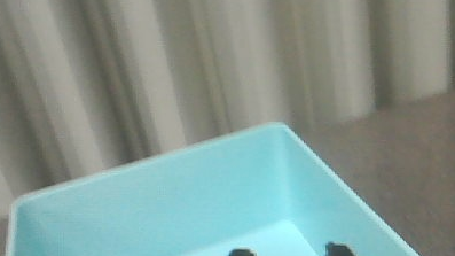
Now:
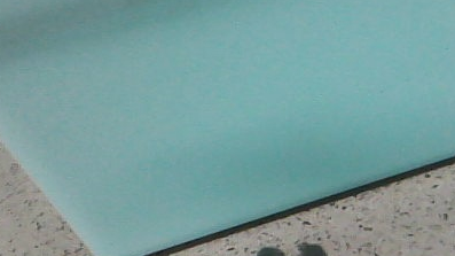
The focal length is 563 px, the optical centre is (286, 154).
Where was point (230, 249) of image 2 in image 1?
out of view
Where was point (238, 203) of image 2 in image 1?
out of view
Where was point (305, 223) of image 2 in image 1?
out of view
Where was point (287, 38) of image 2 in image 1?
out of view
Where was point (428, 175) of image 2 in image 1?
out of view
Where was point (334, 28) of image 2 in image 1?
out of view
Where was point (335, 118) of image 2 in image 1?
out of view
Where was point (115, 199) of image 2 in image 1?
out of view
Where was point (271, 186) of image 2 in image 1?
out of view
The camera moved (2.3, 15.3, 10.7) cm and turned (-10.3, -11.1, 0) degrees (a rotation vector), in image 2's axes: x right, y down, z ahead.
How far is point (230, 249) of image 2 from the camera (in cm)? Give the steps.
Match in image 1: out of view, so can't triangulate
Depth by eye ≈ 18.8 cm
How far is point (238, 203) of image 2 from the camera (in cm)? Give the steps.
Match in image 1: out of view, so can't triangulate
Depth by eye ≈ 18.5 cm
